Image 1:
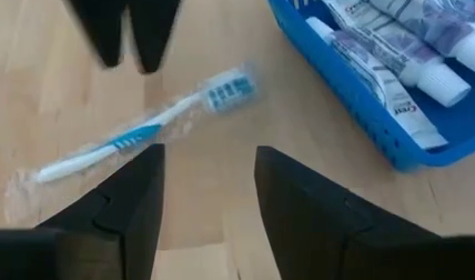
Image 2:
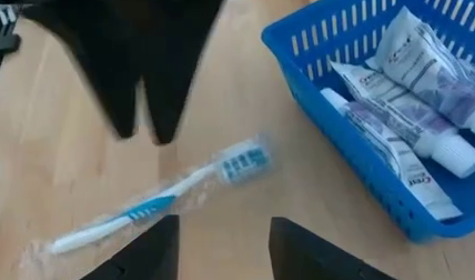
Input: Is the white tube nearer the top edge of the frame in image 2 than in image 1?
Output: no
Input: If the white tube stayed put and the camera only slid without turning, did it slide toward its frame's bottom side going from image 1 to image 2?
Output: no
